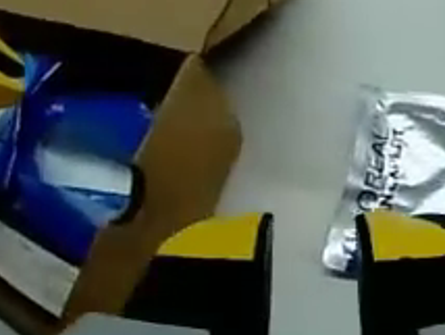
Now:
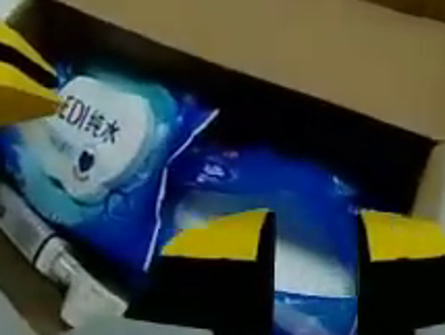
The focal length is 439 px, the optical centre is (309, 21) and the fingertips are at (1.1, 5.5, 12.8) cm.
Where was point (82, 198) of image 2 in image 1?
out of view
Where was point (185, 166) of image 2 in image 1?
[34, 106]
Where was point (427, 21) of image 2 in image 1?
out of view
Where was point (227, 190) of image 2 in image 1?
[64, 121]
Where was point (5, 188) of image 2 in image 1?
out of view
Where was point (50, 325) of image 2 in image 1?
out of view
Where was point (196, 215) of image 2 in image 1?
[54, 152]
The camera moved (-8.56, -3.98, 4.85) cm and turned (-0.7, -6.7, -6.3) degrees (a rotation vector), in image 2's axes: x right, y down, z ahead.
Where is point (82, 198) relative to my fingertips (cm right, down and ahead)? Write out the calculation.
Same point in image 1: out of view, so can't triangulate
Estimated depth ≈ 21.2 cm
Right of the camera ≈ -13.0 cm
Down from the camera ≈ 10.1 cm
From the fingertips = (right, down, depth) - fingertips = (-13.0, 10.1, 21.2) - (1.1, 5.5, 12.8) = (-14.1, 4.6, 8.4) cm
Is that point where the fingertips would close? no
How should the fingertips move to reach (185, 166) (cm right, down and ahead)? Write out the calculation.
Same point in image 1: (34, 106)
Lens distortion: large, but it mostly cancels out here
Corrected for the turn = (34, 106) rotated by (0.7, 6.7, 6.3) degrees = (95, 69)
Parallax in y = 69 - 166 = -97 px
Pixels from centre = 69 - 21 = 48 px
Depth = (focal length * move down - pixels from centre * move ahead) / parallax = (439 * (-3.98) - 48 * 4.85) / (-97) = (-1747.22 - 232.8) / (-97) = -1980.02 / (-97) = 20.4 cm
Right of the camera ≈ -6.1 cm
Down from the camera ≈ 7.2 cm
From the fingertips = (right, down, depth) - fingertips = (-6.1, 7.2, 20.4) - (1.1, 5.5, 12.8) = (-7.2, 1.7, 7.6) cm
Is that point where the fingertips would close? no
